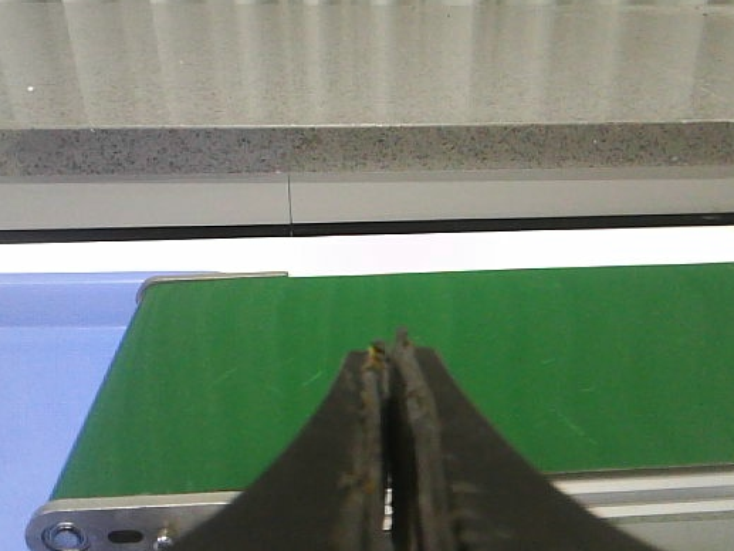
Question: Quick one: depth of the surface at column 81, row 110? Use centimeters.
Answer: approximately 55.9 centimeters

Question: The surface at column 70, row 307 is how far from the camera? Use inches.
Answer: approximately 17.8 inches

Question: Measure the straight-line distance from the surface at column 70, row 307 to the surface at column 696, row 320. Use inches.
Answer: approximately 14.4 inches

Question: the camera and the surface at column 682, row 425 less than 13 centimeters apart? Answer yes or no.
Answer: no

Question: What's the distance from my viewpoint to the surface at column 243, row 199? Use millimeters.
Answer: approximately 561 millimeters

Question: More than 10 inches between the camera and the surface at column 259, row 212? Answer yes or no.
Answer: yes

